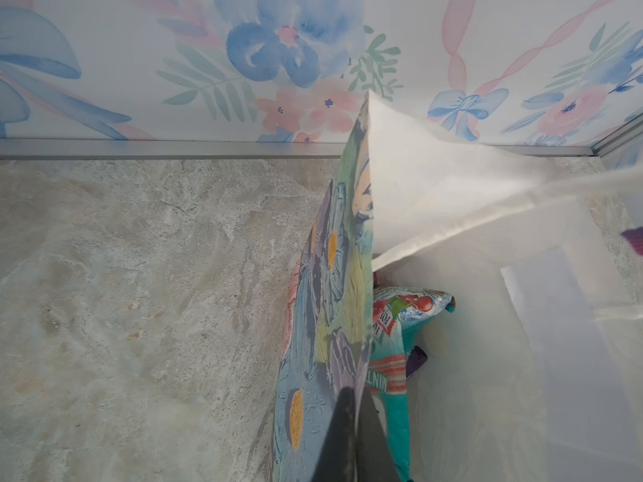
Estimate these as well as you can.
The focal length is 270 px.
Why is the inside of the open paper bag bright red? It isn't red; the inside of the bag is plain white.
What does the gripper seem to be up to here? It seems to be handling an open paper bag with a packet inside, perhaps packing or unpacking it.
From the gripper's perspective, how far above or below its aim is the flowered paper bag located at (333, 292), in millimetres? Return JSON. Use signs: + is down. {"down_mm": -21}
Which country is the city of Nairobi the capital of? Kenya
Suppose you drive the end effector forward by 50 mm. Would you still come up short of the teal packet located at (392, 333)? Return JSON. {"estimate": true}
L/R offset to the flowered paper bag located at (333, 292) from the tips, in millimetres? Return JSON. Use signs: + is left. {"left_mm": 9}
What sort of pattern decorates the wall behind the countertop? It has a floral pattern with flowers, leaves and ribbons in soft blue and pink.
How far into the scene is the flowered paper bag located at (333, 292), counting from the camera, in millimetres? Return JSON. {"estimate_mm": 113}
